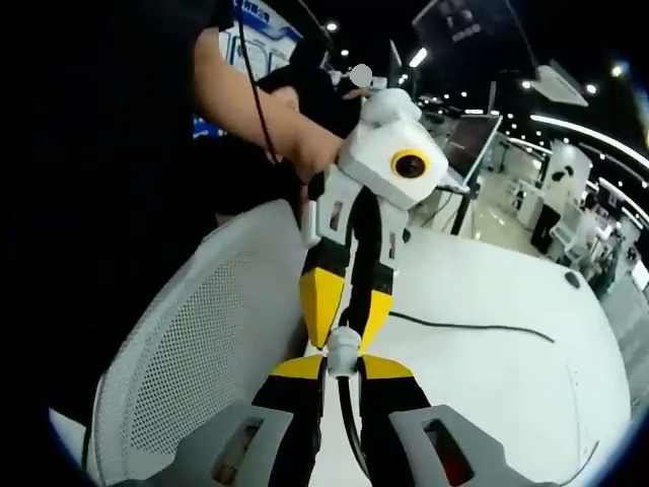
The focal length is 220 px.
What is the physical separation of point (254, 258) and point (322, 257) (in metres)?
0.154

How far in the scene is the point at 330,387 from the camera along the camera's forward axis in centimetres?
23.0

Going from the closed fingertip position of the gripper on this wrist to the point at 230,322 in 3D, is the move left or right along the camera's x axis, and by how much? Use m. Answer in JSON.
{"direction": "left", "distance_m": 0.120}

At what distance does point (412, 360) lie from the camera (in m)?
0.265

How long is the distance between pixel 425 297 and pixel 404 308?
2.24 inches

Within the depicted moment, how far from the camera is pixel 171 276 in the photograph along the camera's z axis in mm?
164

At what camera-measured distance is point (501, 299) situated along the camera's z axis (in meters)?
0.369

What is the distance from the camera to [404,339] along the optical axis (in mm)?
294

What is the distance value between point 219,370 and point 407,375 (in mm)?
203

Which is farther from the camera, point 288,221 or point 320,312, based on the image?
point 288,221

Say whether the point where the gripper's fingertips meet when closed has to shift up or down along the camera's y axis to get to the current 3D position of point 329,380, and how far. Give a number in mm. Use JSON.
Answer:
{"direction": "down", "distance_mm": 101}

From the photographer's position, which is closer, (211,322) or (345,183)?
(345,183)

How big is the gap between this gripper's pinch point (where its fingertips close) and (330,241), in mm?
70

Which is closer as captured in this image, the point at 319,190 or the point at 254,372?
the point at 319,190

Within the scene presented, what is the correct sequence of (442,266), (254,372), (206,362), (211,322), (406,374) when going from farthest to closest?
(442,266), (254,372), (211,322), (206,362), (406,374)

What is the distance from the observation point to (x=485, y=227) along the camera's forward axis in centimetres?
252.2

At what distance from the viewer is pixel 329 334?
12.9 centimetres

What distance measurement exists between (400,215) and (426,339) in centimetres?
22.3

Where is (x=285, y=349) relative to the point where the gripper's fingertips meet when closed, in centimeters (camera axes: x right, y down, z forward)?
(-7.1, 7.3, 14.6)

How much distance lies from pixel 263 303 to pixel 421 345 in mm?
238

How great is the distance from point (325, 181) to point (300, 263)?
0.659ft

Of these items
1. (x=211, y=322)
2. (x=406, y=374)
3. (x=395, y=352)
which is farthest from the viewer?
(x=395, y=352)

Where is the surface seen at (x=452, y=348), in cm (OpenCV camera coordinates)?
(18.9, 15.4, 27.9)

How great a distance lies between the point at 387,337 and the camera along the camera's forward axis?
0.296m

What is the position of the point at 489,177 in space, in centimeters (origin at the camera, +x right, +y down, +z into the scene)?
(376.9, -181.4, 397.0)

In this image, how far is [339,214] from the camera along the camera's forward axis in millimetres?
150

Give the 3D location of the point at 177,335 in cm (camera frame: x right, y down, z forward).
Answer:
(-14.7, 7.9, 15.2)
